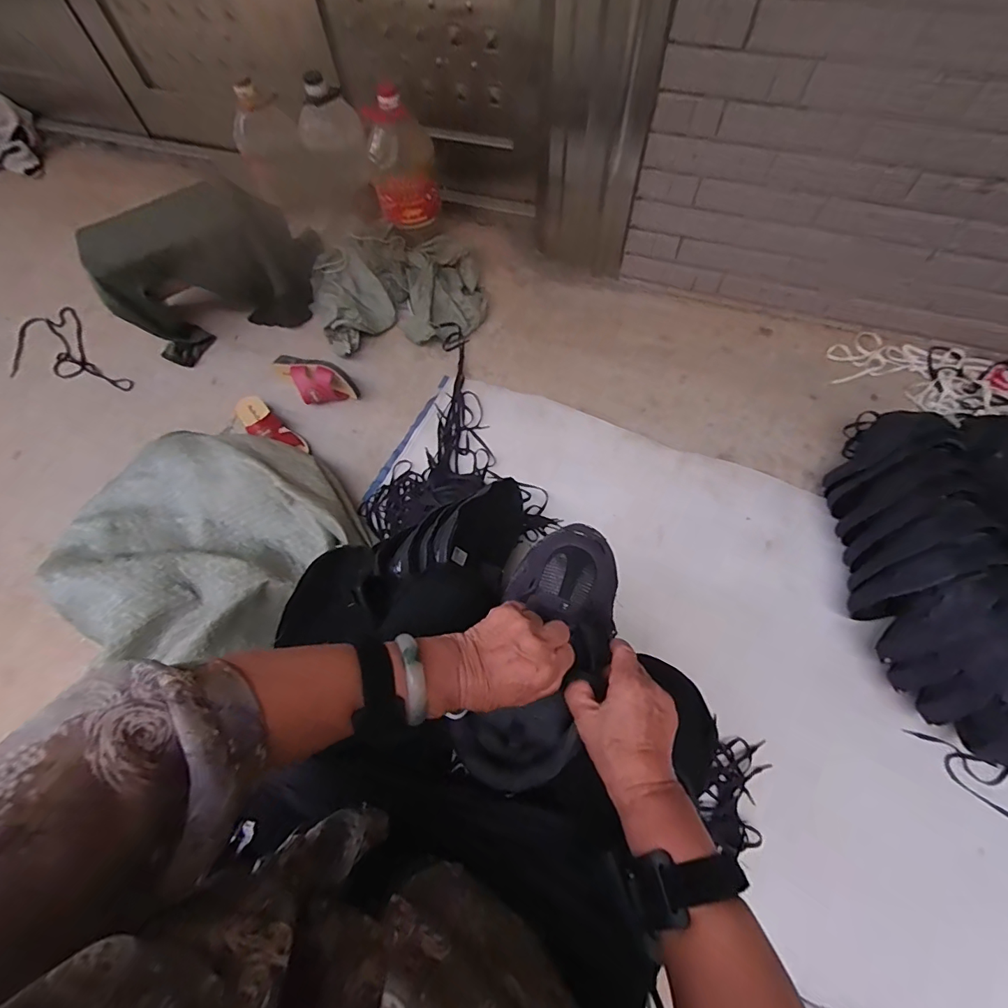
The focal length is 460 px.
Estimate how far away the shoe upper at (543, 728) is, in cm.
44.3
